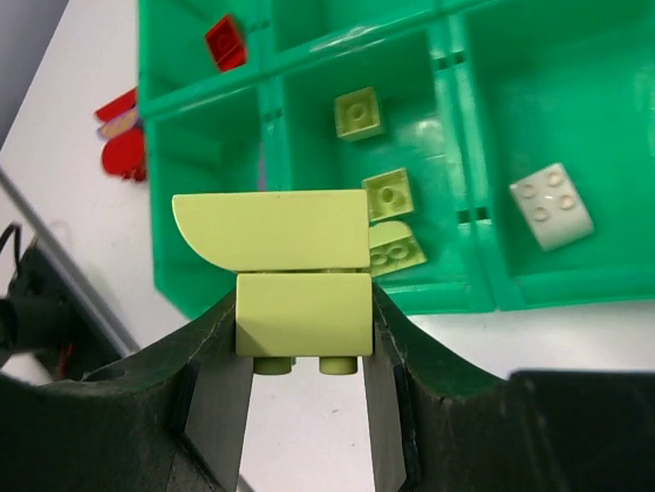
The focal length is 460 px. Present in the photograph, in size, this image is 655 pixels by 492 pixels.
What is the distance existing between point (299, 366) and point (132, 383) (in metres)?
0.33

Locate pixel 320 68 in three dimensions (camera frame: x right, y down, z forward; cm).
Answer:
(-0.5, -11.7, 30.0)

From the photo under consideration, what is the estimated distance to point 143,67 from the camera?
36.3 cm

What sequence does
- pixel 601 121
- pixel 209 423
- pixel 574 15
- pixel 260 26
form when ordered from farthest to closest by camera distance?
pixel 260 26, pixel 601 121, pixel 574 15, pixel 209 423

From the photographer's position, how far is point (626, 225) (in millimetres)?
281

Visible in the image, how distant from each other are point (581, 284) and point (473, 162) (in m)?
0.09

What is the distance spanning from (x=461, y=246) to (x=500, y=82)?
13.9 centimetres

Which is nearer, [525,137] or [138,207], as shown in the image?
[525,137]

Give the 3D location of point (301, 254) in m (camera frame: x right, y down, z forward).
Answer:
(-0.006, 0.002, 0.110)

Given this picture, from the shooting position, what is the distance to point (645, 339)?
27.7 centimetres

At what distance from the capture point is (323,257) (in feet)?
0.36

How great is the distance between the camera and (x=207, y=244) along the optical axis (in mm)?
112

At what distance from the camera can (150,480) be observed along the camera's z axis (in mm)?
65

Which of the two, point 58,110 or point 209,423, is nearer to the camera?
point 209,423

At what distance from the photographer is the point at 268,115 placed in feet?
1.03

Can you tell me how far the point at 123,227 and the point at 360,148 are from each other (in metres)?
0.28

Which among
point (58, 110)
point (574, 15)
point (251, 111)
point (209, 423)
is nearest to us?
point (209, 423)

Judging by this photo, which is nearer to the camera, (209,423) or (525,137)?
(209,423)

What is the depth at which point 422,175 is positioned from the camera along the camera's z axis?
34.0 cm

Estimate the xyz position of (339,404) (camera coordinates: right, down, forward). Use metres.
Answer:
(0.009, 0.125, 0.367)

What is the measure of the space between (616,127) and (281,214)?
26.9cm

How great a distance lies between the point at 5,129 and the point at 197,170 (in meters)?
0.42

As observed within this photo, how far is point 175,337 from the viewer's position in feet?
0.32
